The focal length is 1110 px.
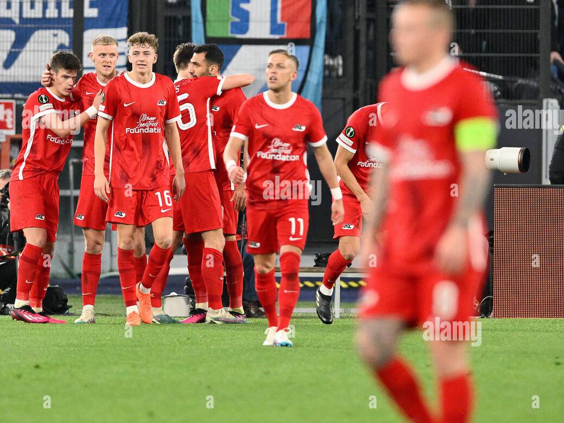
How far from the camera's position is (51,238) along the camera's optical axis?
9.63 meters

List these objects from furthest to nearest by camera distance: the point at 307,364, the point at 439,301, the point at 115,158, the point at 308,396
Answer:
the point at 115,158 → the point at 307,364 → the point at 308,396 → the point at 439,301

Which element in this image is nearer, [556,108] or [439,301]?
[439,301]

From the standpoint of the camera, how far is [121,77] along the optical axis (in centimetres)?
886

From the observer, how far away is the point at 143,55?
8867 millimetres

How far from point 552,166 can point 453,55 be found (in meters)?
2.50

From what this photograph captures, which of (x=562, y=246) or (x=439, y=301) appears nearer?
(x=439, y=301)

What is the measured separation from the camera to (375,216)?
434 cm

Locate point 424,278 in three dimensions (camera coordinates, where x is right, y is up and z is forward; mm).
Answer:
(521, -244, 4034)

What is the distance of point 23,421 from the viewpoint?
189 inches

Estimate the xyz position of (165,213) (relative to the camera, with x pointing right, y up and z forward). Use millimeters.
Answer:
(-931, -13, 8884)

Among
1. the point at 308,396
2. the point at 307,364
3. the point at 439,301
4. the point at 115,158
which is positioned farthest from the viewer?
the point at 115,158

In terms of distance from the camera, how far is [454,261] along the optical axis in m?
3.82

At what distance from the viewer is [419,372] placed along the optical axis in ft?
20.8

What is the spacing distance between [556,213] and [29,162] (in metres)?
4.87

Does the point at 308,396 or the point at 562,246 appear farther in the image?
the point at 562,246

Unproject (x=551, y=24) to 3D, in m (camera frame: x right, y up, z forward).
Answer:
(3.72, 2.58, 15.23)

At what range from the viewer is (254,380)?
233 inches

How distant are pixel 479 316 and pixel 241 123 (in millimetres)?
4090

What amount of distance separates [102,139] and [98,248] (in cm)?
115

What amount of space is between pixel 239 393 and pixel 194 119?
4345 mm

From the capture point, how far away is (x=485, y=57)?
13743 millimetres

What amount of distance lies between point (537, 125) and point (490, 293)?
3.81 m
